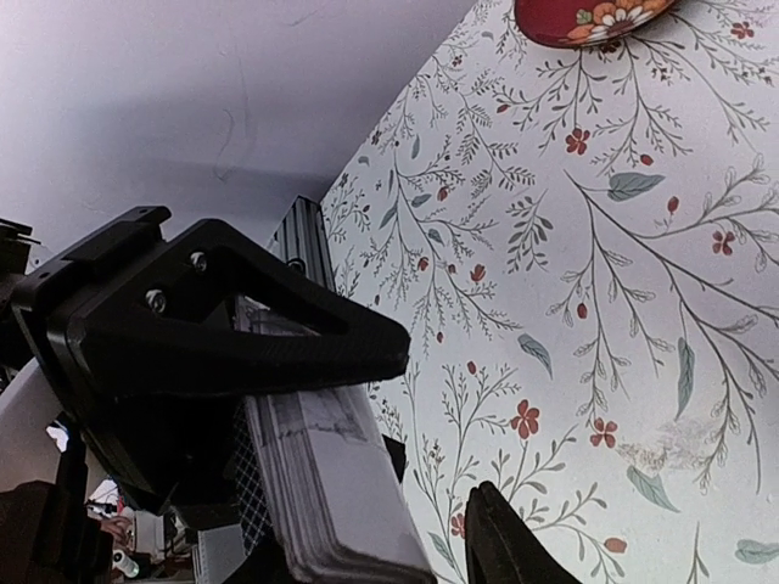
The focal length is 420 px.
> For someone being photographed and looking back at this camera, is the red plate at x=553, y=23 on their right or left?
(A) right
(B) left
B
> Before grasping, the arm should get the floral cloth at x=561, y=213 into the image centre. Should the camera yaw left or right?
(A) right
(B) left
A
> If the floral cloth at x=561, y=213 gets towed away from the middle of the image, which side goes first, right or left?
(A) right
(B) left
A
